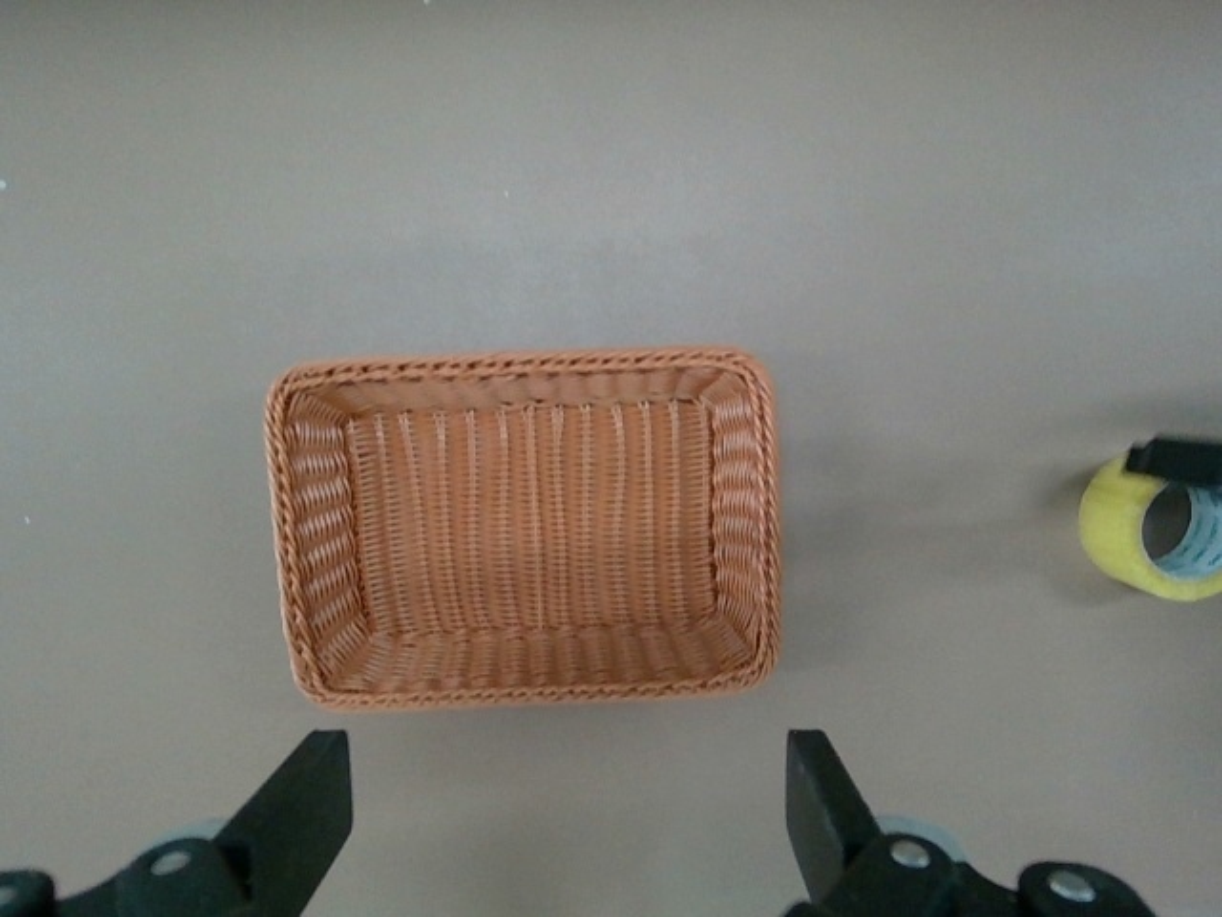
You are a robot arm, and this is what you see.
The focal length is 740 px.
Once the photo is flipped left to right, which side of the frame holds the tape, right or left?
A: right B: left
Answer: B: left
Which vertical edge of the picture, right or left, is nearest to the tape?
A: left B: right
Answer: B: right
